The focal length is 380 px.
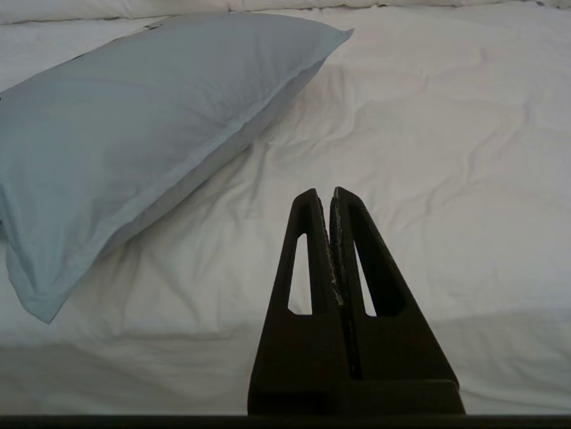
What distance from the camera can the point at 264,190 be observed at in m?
0.51

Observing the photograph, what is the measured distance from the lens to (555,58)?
78.9 cm

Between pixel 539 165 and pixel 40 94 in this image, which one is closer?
pixel 40 94

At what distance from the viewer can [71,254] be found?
30.5 centimetres

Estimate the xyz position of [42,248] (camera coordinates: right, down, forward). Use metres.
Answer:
(-0.186, 0.026, 0.298)

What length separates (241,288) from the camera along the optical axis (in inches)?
16.09

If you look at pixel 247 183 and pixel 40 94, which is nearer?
pixel 40 94

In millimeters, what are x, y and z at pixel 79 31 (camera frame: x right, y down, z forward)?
(-505, -450, 956)

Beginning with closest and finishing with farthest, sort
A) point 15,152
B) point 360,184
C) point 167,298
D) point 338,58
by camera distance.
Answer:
point 15,152, point 167,298, point 360,184, point 338,58

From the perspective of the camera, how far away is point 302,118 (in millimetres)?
638

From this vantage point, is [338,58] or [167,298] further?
[338,58]

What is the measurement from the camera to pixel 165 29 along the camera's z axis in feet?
1.69

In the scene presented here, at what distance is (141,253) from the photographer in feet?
1.44

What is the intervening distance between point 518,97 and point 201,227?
60.6cm

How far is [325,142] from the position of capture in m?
0.58

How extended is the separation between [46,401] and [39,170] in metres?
0.32

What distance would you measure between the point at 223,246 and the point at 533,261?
35.1 cm

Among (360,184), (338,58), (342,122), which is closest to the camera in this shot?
(360,184)

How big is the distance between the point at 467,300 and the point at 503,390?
5.62 inches

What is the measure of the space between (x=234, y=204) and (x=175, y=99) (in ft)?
0.47

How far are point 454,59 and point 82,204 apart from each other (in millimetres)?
781

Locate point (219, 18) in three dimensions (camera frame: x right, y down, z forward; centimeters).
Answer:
(-9.5, -28.4, 55.8)

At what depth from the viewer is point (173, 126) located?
40.0cm
